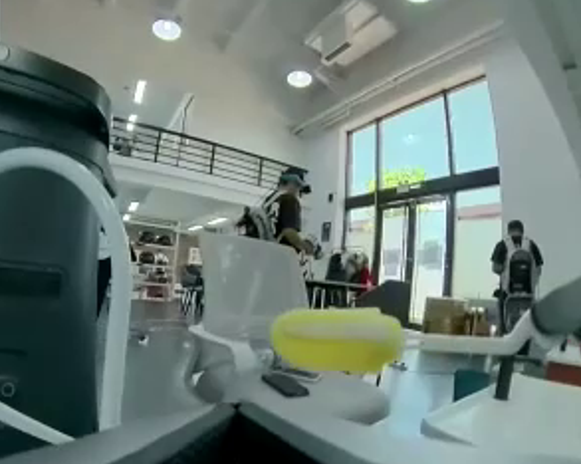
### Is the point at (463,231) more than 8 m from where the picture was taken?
no

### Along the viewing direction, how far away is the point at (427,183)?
5.16 m

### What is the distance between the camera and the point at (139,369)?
1.83 m

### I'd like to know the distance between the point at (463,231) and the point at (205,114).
5.21 m

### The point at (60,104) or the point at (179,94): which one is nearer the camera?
the point at (60,104)

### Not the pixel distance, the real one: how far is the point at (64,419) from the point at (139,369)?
1.80 m

